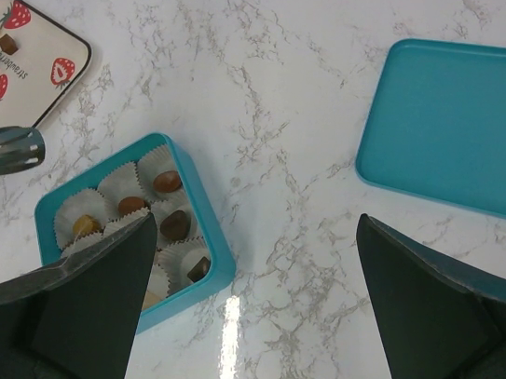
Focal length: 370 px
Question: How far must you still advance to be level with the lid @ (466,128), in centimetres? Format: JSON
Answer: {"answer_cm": 19.8}

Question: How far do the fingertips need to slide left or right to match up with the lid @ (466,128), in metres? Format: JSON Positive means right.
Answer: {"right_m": 0.218}

